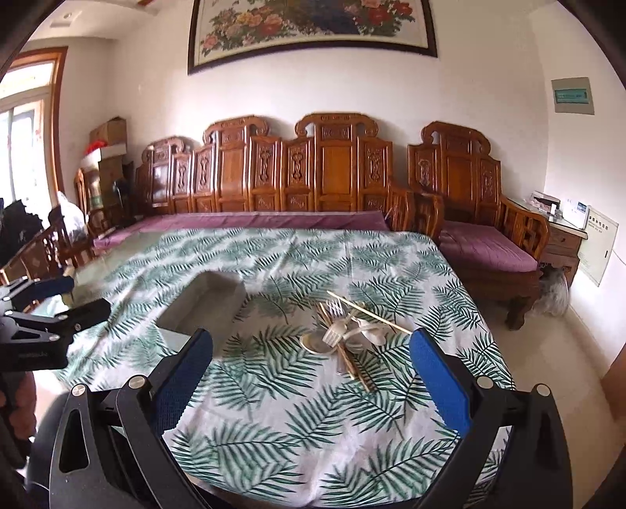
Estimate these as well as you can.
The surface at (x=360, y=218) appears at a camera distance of 1.32 m.
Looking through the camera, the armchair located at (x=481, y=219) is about 1.28 m away.
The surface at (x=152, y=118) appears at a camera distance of 1.45 m.
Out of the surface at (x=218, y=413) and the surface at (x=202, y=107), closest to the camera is the surface at (x=218, y=413).
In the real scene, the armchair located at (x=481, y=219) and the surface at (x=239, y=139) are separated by 1.71 m, point to point.
